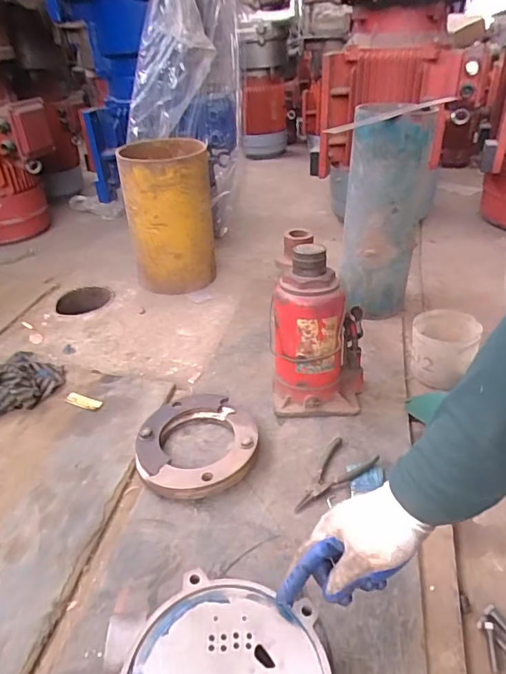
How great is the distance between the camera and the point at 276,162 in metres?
2.25

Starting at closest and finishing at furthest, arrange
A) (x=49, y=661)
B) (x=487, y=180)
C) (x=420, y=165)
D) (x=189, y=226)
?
(x=49, y=661) < (x=420, y=165) < (x=189, y=226) < (x=487, y=180)

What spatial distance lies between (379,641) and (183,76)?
48.70 inches

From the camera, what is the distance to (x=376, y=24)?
1267 mm

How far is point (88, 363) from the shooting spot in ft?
3.25

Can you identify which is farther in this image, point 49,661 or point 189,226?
point 189,226

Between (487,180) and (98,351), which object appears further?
(487,180)

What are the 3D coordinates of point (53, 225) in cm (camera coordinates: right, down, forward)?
(-70.4, -39.5, 164.5)

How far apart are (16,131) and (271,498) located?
126.9 cm

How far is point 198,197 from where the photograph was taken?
3.704 ft

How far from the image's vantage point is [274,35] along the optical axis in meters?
2.11

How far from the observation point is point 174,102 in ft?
3.95

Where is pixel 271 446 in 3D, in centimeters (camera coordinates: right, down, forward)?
(3.0, 17.7, 74.9)

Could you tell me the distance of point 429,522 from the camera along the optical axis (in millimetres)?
438

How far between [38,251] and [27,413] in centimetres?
77.4

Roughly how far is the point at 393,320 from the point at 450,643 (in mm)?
671

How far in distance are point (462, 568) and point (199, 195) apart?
0.93 metres

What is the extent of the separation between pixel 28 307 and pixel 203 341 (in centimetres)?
49.8

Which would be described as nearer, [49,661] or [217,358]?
[49,661]

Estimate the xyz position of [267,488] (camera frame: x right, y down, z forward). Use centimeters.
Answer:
(2.1, 22.2, 68.2)

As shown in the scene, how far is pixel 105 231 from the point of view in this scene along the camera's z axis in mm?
1584

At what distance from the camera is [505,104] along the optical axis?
131.1cm

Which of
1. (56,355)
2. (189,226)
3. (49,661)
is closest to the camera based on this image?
(49,661)
